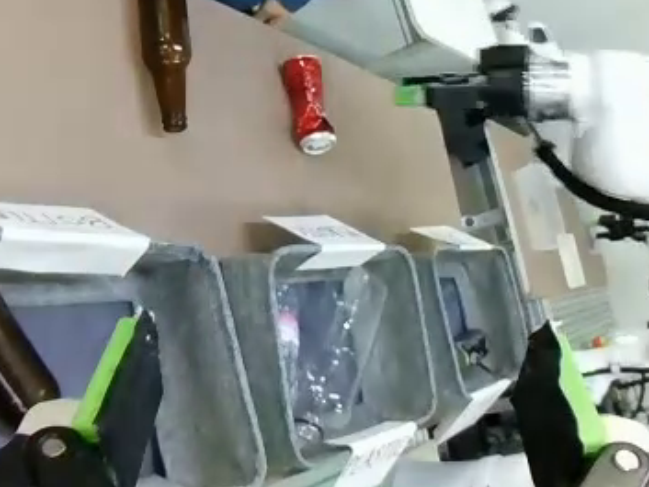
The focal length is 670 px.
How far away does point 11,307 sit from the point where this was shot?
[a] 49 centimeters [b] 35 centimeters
[a]

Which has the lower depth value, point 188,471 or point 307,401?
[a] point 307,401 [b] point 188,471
[b]

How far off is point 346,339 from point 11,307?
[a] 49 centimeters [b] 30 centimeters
[a]

